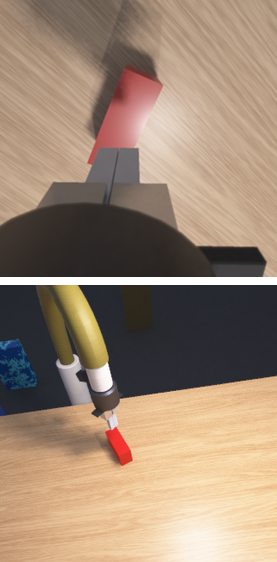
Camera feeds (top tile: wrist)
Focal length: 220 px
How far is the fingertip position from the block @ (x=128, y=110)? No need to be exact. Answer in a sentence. Measured at the fingertips, my distance to the block @ (x=128, y=110) is 0.06 m.
